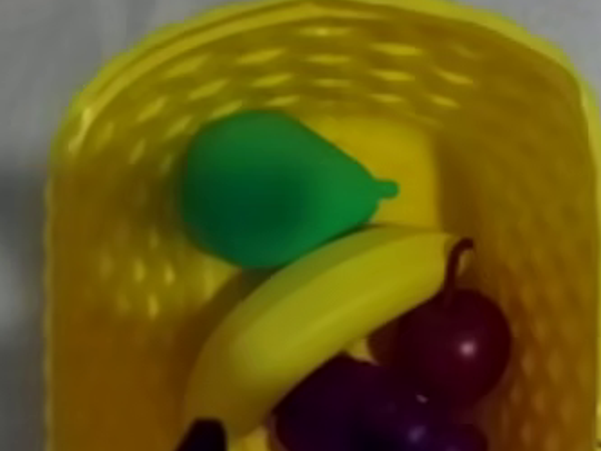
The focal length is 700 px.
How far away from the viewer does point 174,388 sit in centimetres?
30.0

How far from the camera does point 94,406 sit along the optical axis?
0.798 ft

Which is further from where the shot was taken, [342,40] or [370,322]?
[370,322]

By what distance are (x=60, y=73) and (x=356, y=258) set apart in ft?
0.627

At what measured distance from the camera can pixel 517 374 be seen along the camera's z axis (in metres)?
0.270

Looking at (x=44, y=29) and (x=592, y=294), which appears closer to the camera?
(x=592, y=294)

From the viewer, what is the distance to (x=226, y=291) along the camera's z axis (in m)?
0.317

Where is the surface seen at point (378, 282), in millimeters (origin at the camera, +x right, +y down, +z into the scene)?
(30, 22, 273)

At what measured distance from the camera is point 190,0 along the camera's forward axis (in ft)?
1.153

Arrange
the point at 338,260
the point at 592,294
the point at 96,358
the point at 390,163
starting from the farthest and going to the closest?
the point at 390,163 → the point at 338,260 → the point at 96,358 → the point at 592,294

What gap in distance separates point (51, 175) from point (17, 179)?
12.9 cm

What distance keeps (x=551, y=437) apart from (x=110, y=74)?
0.208 meters

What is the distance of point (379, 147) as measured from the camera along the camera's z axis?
0.318 m

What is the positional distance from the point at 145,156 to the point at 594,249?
173 mm

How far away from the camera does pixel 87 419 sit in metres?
0.237

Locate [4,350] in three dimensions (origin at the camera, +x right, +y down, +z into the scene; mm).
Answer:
(-154, 66, 338)

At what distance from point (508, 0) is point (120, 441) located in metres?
0.274

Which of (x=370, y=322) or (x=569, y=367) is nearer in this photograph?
(x=569, y=367)

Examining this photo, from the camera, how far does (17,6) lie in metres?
0.355

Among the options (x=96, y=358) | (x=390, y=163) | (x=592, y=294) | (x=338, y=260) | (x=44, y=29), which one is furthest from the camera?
(x=44, y=29)

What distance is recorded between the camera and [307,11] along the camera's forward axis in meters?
0.234

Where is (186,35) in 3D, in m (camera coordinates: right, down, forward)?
(-0.039, -0.067, 0.236)

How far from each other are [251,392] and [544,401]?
0.114 m
